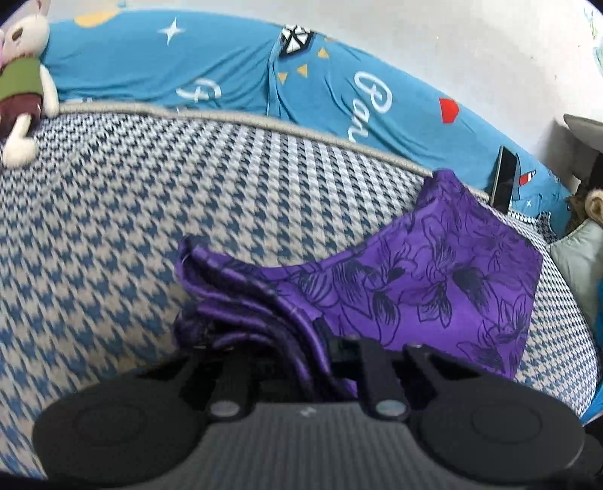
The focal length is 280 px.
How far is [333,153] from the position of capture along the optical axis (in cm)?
41.0

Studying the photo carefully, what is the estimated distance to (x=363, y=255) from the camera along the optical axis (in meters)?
0.248

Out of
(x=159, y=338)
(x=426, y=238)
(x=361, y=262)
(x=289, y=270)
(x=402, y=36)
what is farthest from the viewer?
(x=402, y=36)

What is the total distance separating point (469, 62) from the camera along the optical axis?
1.459ft

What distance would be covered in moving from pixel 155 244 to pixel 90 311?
0.081m

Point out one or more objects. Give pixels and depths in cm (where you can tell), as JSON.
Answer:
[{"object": "dark phone", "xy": [505, 181], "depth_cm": 54.5}, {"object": "blue printed sheet", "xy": [226, 72], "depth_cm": 35.5}, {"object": "grey cushion", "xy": [580, 256]}, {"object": "houndstooth bed cover", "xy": [151, 196], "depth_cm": 24.2}, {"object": "plush rabbit", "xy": [23, 75]}]

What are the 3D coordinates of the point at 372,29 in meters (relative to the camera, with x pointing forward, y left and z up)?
(0.404, -0.128, 0.453)

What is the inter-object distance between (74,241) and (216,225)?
138mm

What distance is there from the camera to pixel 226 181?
0.287 meters

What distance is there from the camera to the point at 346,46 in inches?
15.05

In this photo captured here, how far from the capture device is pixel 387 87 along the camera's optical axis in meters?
0.418

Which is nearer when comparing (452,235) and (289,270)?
(289,270)

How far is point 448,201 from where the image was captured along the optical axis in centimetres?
33.1

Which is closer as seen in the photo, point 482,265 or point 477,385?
point 477,385

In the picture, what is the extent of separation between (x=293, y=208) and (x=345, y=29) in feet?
1.354

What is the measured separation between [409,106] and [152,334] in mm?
525

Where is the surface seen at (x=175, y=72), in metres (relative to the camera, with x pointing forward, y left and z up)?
(0.335, 0.209, 0.297)

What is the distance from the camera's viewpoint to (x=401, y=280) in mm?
265
